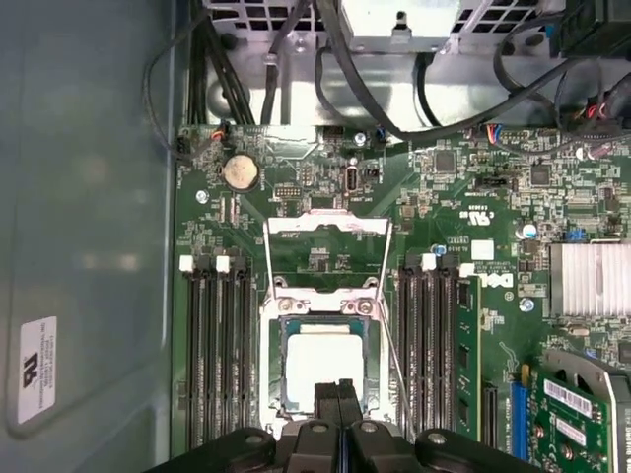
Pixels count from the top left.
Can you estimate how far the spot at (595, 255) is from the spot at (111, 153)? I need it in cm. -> The segment joining the spot at (111, 153) and the spot at (595, 255) has a length of 26.1 cm.
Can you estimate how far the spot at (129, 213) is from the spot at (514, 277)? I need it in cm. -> The segment joining the spot at (514, 277) and the spot at (129, 213) has a length of 21.6 cm.
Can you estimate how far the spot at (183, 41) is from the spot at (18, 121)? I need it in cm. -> The segment joining the spot at (18, 121) and the spot at (183, 41) has a length of 16.3 cm.
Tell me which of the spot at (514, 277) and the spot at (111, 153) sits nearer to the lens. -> Looking at the spot at (514, 277) and the spot at (111, 153), what sits nearer the lens is the spot at (111, 153).
